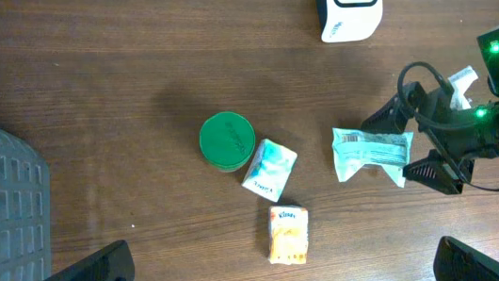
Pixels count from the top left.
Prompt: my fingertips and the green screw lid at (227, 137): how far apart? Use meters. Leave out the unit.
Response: 0.279

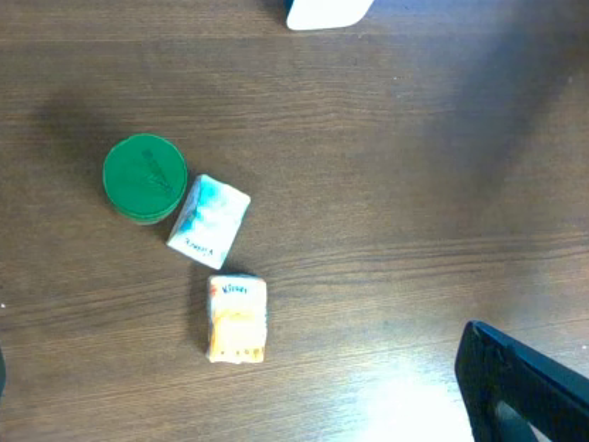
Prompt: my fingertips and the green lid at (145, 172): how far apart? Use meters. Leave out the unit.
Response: 0.280

